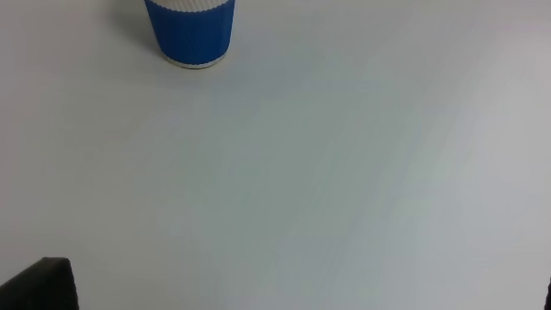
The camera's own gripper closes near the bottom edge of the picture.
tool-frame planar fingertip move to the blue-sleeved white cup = left by 6.1 cm; up by 3.3 cm
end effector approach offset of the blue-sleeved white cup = 23.2 cm
